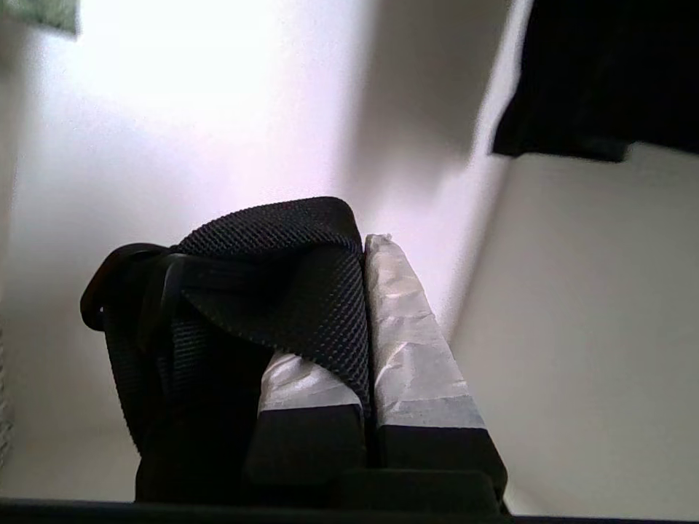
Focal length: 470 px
Range to the surface at (646,402)?
52.7 cm
Compared with the surface at (450,312), is the surface at (694,413) closer to the camera? (Y/N)
Y
Please report the distance between the lens and the surface at (504,442).
69.4 cm
What's the range from the camera to the surface at (510,201)?
64.9 cm
